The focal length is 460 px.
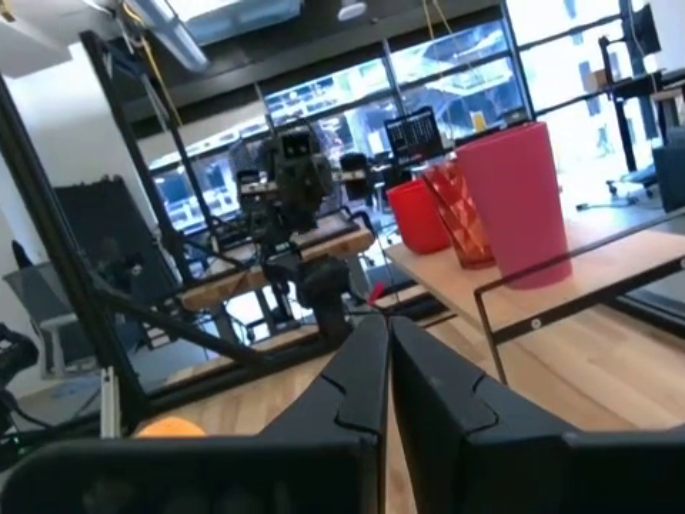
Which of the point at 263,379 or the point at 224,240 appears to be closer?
the point at 263,379

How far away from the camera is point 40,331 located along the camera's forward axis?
2.787m

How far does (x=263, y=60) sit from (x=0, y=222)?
8.979ft

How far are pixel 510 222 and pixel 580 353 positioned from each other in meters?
0.254

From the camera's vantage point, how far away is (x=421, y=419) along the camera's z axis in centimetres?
8.0

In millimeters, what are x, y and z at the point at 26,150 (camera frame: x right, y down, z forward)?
(-468, -157, 692)

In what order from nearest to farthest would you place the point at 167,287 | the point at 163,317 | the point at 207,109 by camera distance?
the point at 163,317, the point at 167,287, the point at 207,109

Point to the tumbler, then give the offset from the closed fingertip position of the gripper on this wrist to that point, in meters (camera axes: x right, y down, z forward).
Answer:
(515, 200), offset (0.132, -0.065, 0.276)

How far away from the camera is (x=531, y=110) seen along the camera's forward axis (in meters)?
4.668

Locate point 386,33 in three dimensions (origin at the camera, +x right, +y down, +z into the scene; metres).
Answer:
(0.440, -2.240, 4.624)

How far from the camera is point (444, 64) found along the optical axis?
4648 mm

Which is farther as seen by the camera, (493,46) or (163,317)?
(493,46)

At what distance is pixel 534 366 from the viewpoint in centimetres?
54.8

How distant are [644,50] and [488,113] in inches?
55.28

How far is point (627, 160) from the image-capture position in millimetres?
4320

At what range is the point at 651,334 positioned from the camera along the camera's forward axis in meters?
0.526

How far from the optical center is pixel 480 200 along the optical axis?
40.1cm

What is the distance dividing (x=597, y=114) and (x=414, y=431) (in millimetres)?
5363
